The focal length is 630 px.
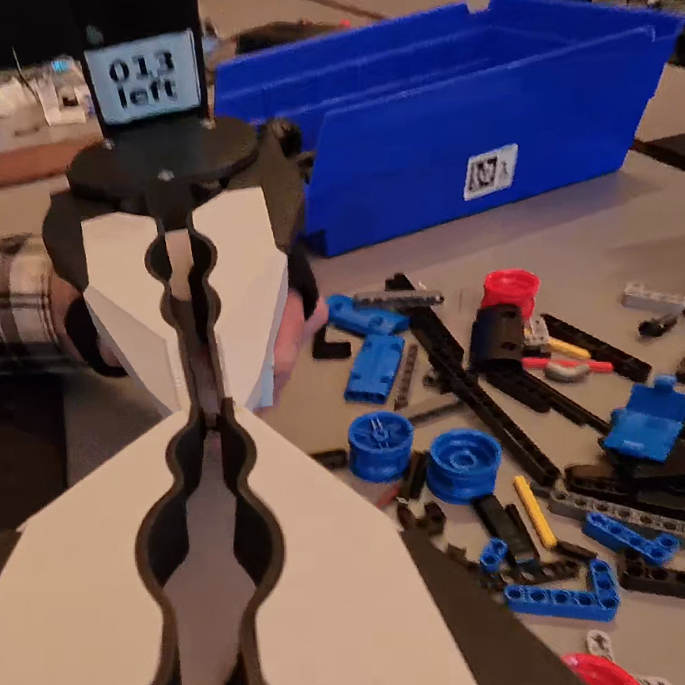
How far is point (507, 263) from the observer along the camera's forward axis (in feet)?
1.594

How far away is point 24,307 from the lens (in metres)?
0.316

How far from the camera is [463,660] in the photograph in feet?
0.240

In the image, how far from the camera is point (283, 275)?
0.197m

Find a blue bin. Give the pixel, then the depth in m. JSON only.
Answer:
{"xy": [437, 111], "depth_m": 0.480}

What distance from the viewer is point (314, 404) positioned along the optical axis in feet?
1.174

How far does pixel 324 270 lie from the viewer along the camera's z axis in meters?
0.494

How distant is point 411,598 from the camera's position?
0.082m

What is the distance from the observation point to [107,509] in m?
0.089

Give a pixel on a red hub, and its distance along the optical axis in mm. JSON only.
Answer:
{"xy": [509, 285], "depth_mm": 430}

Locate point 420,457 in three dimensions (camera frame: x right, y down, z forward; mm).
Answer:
(34, 59, 311)
